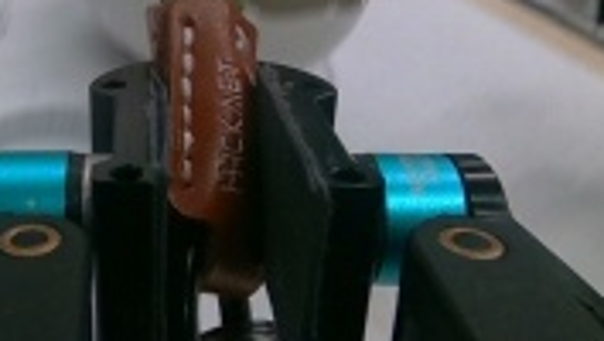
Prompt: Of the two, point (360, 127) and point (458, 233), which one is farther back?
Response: point (360, 127)

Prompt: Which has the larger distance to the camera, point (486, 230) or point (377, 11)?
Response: point (377, 11)

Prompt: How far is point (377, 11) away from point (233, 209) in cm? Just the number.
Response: 43.9

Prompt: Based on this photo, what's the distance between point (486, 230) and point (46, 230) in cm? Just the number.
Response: 4.5

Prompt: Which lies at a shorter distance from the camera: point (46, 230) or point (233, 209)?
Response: point (46, 230)

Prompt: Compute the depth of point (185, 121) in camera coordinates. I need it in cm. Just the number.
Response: 10.1

